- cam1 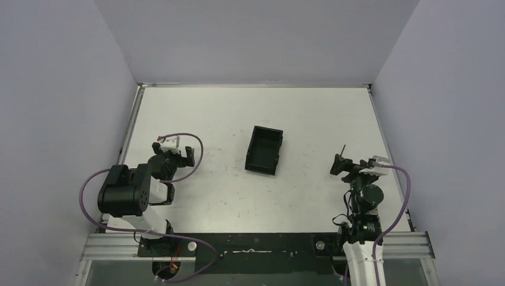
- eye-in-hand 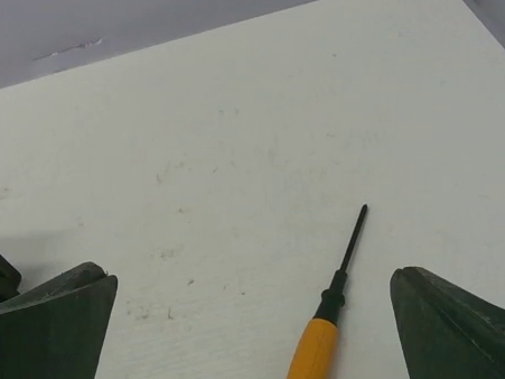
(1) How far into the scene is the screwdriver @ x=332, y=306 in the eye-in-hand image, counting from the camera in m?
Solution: Depth: 0.301 meters.
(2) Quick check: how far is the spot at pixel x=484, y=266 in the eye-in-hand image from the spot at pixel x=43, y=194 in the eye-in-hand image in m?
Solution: ~0.385 meters
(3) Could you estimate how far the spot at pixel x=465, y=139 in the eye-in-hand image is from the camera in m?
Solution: About 0.387 meters.
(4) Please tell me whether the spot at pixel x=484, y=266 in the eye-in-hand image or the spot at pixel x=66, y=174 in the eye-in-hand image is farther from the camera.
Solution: The spot at pixel x=66, y=174 in the eye-in-hand image is further away.
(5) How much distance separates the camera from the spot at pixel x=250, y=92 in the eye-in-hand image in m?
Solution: Around 0.497 meters.
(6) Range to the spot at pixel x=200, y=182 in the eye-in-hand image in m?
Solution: Somewhere near 0.424 meters.
